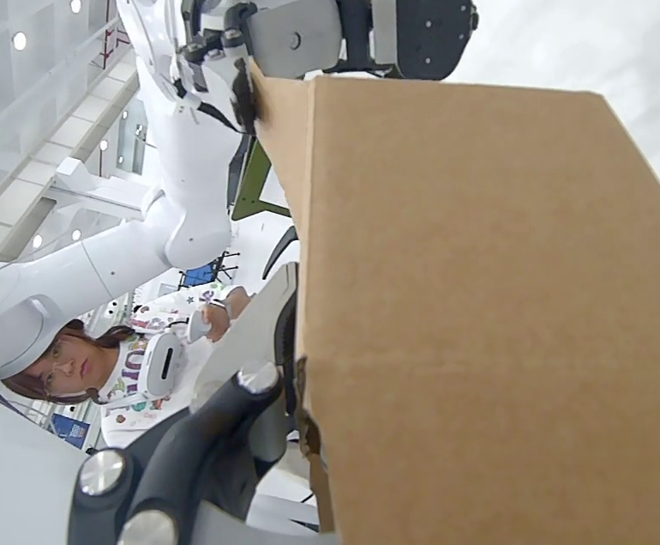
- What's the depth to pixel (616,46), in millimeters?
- 275 millimeters.
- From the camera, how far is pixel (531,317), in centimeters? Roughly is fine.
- 7 centimeters.
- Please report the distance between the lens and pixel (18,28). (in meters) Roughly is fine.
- 4.68 meters.
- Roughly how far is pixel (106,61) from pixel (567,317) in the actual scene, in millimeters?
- 8068 millimeters.
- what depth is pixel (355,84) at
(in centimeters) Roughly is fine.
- 10 centimeters.
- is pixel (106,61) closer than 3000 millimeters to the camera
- No.
